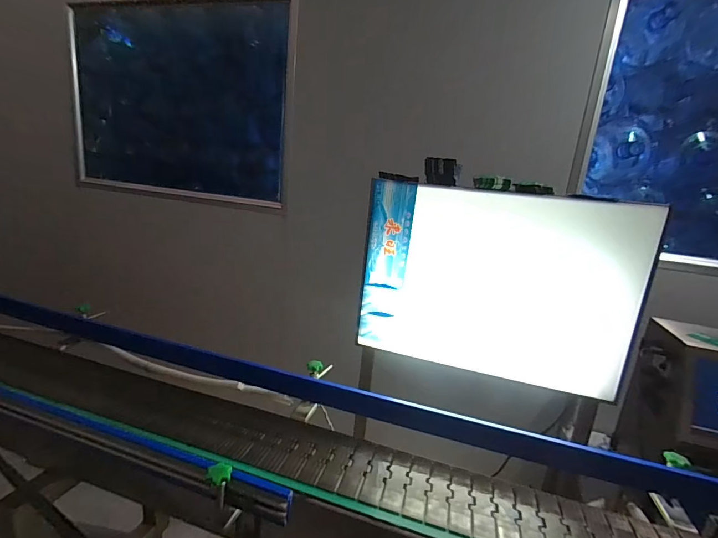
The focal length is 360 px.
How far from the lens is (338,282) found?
163.3 cm

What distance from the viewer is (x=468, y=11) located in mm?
1192

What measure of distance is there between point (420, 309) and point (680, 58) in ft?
4.27

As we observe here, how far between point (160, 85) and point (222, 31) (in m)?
0.54

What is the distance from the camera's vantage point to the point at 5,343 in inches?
41.74

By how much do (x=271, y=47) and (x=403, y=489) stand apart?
70.87 inches

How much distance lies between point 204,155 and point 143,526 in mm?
1764

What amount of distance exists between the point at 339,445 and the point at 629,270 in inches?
30.07

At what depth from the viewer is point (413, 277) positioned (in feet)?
3.82

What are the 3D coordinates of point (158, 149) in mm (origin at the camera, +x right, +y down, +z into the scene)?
(-1200, -717, 2179)

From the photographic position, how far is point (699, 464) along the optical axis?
948mm

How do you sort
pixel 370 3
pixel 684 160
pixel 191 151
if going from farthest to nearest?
1. pixel 191 151
2. pixel 684 160
3. pixel 370 3

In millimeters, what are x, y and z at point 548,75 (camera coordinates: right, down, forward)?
(600, -612, 1153)

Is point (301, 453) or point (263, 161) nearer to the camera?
point (301, 453)

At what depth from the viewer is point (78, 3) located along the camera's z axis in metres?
1.70

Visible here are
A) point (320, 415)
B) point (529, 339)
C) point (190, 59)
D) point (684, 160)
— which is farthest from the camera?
point (190, 59)

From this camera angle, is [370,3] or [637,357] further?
[370,3]

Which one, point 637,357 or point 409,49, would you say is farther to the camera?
point 409,49

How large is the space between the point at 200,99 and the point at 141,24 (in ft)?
1.43

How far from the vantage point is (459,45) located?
125.3cm

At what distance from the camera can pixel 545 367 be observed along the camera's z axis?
1.04 metres

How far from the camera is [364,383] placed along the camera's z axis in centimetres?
128.0

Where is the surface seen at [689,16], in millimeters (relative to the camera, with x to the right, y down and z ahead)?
(1067, -817, 1178)
